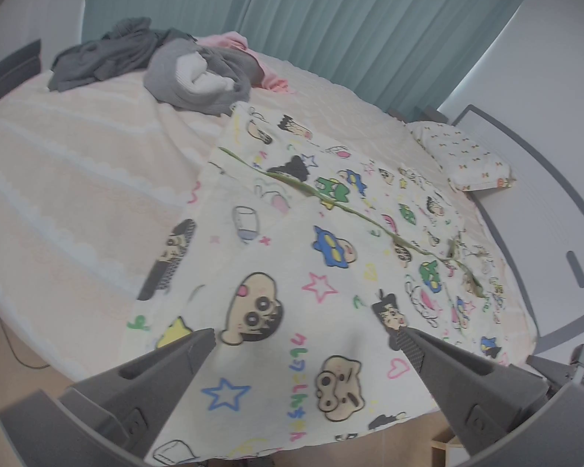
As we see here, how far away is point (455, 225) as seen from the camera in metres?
0.348

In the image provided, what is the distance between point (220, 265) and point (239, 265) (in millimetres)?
14

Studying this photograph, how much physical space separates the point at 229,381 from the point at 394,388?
130 mm

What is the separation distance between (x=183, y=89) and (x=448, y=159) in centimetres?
102.2

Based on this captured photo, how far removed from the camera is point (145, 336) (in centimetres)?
9.1

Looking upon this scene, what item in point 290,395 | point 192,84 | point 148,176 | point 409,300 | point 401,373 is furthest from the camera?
point 192,84

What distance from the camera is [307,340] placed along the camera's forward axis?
0.120 meters

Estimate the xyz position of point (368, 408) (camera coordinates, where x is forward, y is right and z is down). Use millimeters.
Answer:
(106, 56, 133)

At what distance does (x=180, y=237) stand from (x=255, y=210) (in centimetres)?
6.4

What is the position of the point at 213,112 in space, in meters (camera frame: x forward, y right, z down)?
(0.253, -0.121, -0.182)

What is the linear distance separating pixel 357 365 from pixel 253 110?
343 mm

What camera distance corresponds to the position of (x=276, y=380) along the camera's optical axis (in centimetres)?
10.1

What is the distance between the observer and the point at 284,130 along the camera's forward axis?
27.7cm

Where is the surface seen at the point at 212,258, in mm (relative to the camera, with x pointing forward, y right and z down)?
(128, -55, 17)

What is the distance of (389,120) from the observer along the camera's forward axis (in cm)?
85.7

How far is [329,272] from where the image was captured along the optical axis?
0.505ft

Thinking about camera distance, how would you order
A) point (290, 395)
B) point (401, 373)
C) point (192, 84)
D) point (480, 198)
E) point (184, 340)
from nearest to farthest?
point (184, 340)
point (290, 395)
point (401, 373)
point (192, 84)
point (480, 198)

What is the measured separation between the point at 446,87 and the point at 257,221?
1.898 m

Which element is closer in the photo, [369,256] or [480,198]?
[369,256]

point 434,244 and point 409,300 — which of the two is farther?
point 434,244

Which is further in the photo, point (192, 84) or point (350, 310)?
point (192, 84)

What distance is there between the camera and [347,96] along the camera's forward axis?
782 mm

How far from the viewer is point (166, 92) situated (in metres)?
0.215
